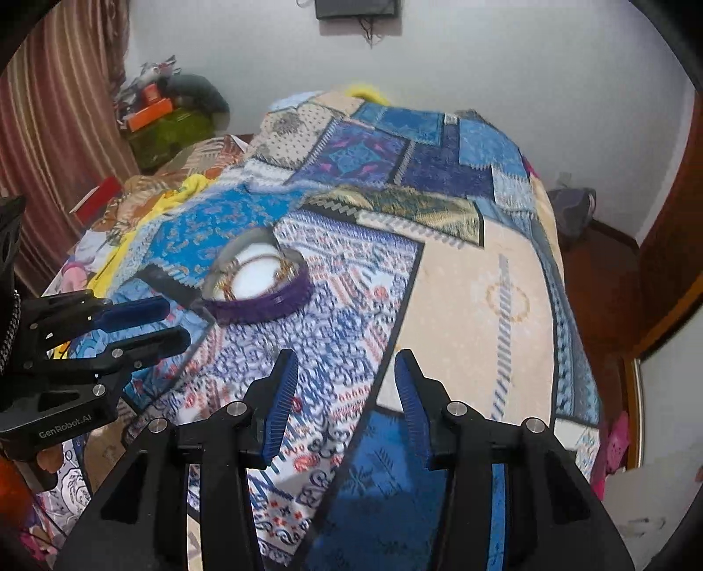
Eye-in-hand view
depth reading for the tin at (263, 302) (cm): 21.6
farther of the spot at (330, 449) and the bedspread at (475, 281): bedspread at (475, 281)
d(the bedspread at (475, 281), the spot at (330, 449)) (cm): 21.6
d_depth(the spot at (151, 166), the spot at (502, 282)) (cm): 105.6
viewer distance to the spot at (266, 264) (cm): 25.2
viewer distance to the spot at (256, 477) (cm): 14.0
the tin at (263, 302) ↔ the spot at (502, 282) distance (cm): 24.7
